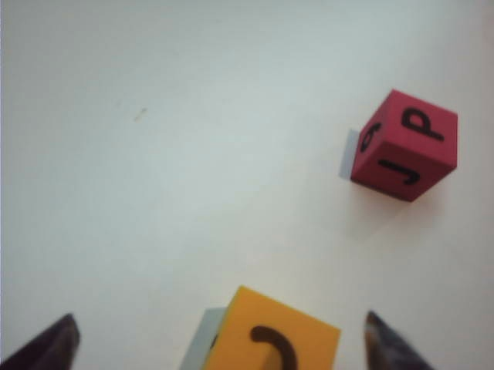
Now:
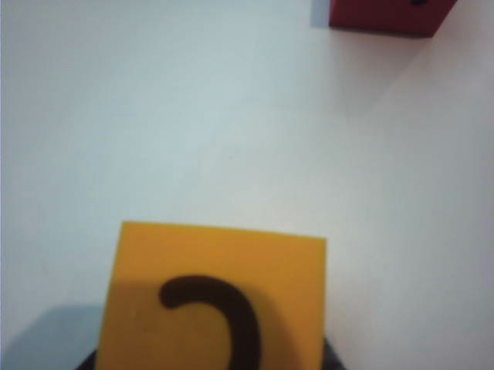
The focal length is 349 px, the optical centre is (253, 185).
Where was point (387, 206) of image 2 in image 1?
[370, 305]
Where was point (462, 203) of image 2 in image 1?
[416, 315]
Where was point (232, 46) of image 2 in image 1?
[289, 177]
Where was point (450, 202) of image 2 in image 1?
[409, 312]
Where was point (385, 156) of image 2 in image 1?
[374, 273]
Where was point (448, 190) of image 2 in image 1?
[409, 304]
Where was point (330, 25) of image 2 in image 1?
[351, 179]
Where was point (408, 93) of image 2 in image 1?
[393, 235]
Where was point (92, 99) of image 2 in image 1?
[197, 189]
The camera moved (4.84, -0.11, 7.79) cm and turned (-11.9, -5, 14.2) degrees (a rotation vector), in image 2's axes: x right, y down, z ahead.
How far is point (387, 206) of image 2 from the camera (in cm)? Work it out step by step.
Match in image 1: (370, 305)
Lens distortion: small
Without the rotation = (370, 305) rotated by (11.9, 5, -14.2) degrees = (417, 196)
Parallax in x = 417 - 387 = 30 px
Pixels from centre = 417 - 253 = 164 px
Depth = (focal length × move right - pixels from centre × move ahead) / parallax = (349 × 4.84 - 164 × 7.79) / 30 = (1689.16 - 1277.56) / 30 = 411.6 / 30 = 13.7 cm
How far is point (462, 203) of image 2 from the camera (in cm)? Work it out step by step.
Match in image 1: (416, 315)
Lens distortion: small
Without the rotation = (416, 315) rotated by (11.9, 5, -14.2) degrees = (465, 195)
Parallax in y = 195 - 203 = -8 px, too small to triangulate
Depth ≈ 14.0 cm
